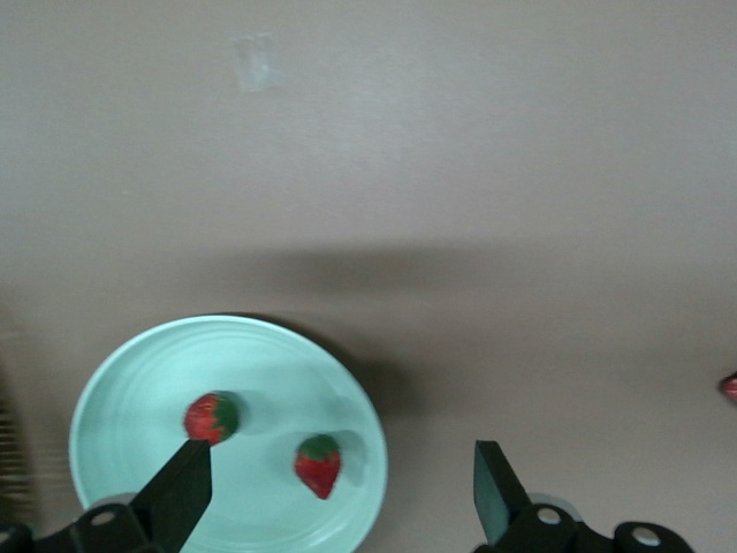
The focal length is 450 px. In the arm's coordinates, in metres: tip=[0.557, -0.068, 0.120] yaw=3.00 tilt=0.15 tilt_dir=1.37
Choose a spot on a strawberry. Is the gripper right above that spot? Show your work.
Strawberry: at (318, 454)
Going straight down, the gripper lands at: (357, 331)
Error right in the image ≈ -0.026 m
Error up in the image ≈ -0.071 m
Image right, in the arm's axes = (cos(yaw), sin(yaw)) = (cos(3.00), sin(3.00)) = (-0.990, 0.141)
Image up, in the arm's axes = (-sin(yaw), cos(yaw)) = (-0.141, -0.990)
Move = error right · image right + error up · image up = -0.026 · (-0.990, 0.141) + (-0.071) · (-0.141, -0.990) = (0.036, 0.067) m
Goal = tip + move = (0.557, -0.068) + (0.036, 0.067) = (0.593, -0.001) m
Distance to move = √(0.036² + 0.067²) = 0.076 m
Lined up (within 0.02 m)? 0.076 ≥ 0.02, so no
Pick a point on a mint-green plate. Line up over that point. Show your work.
Mint-green plate: at (297, 394)
Going straight down, the gripper lands at: (357, 331)
Error right in the image ≈ -0.041 m
Error up in the image ≈ -0.041 m
Image right, in the arm's axes = (cos(yaw), sin(yaw)) = (cos(3.00), sin(3.00)) = (-0.990, 0.141)
Image up, in the arm's axes = (-sin(yaw), cos(yaw)) = (-0.141, -0.990)
Move = error right · image right + error up · image up = -0.041 · (-0.990, 0.141) + (-0.041) · (-0.141, -0.990) = (0.046, 0.035) m
Goal = tip + move = (0.557, -0.068) + (0.046, 0.035) = (0.603, -0.033) m
Distance to move = √(0.046² + 0.035²) = 0.058 m
Lined up before moving (within 0.02 m)? 0.058 ≥ 0.02, so no
